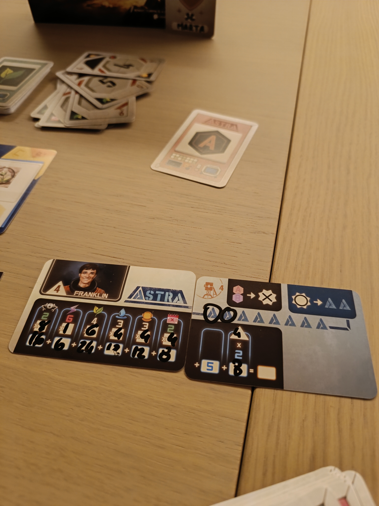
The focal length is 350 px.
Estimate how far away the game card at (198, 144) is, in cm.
29.4
